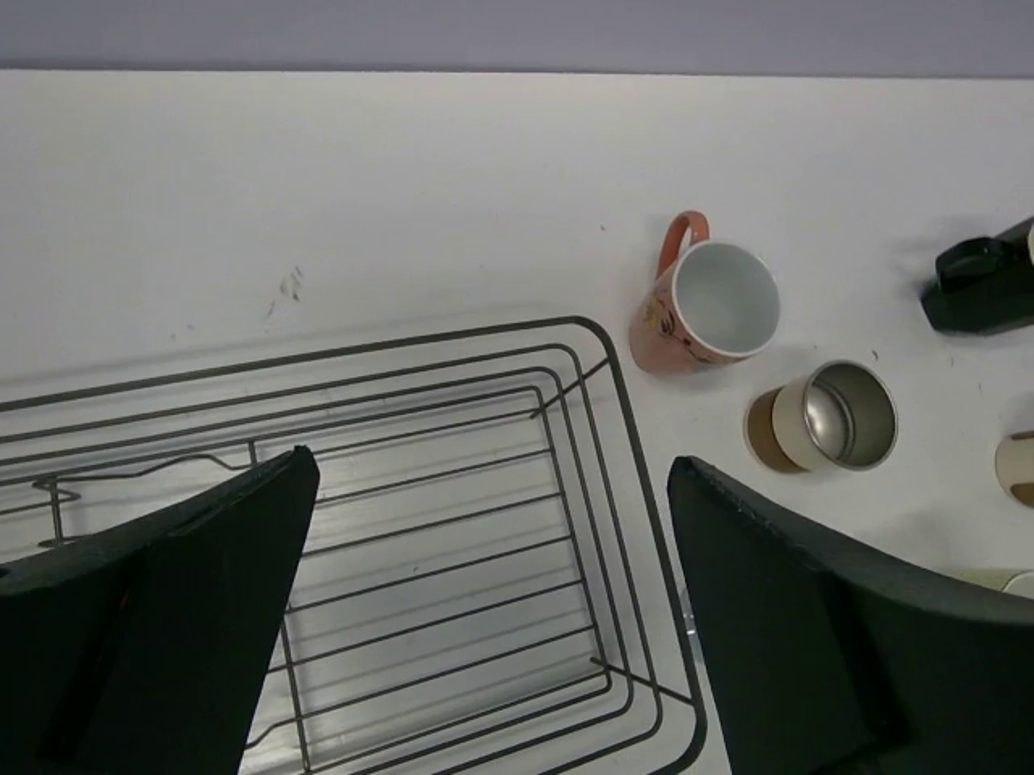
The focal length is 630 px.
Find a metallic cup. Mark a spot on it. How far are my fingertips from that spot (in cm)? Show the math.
Where the fingertips would meet: at (489, 466), depth ≈ 14.9 cm
Metallic cup: at (831, 418), depth ≈ 48.3 cm
Forward = object depth − fingertip depth = 48.3 − 14.9 = 33.4 cm
Right of the fingertips ≈ 24.9 cm
Down from the fingertips ≈ 0.3 cm
Straight-line distance = √(forward² + right² + down²) = √(33.4² + 24.9² + 0.3²) = 41.7 cm
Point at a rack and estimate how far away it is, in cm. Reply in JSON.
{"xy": [482, 620], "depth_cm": 42.2}
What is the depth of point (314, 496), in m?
0.15
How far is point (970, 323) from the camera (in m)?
0.54
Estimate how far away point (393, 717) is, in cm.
39.5
